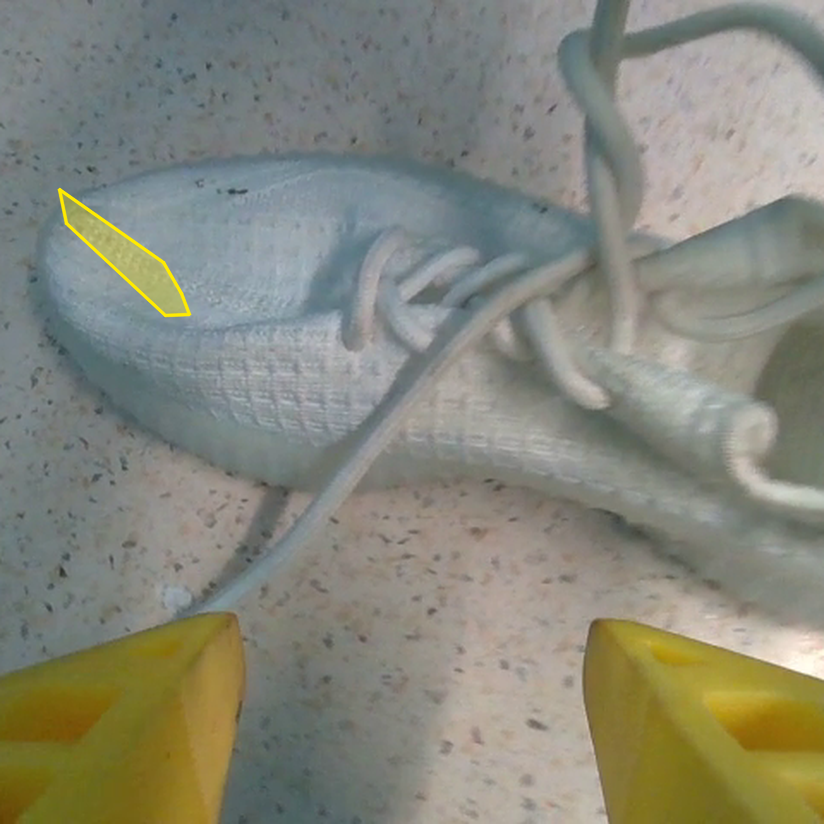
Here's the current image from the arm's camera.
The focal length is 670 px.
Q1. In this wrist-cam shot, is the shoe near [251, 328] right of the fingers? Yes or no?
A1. no

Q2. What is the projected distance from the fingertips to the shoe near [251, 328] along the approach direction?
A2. 0.071 meters

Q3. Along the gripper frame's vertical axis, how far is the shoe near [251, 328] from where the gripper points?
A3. up by 0.022 meters

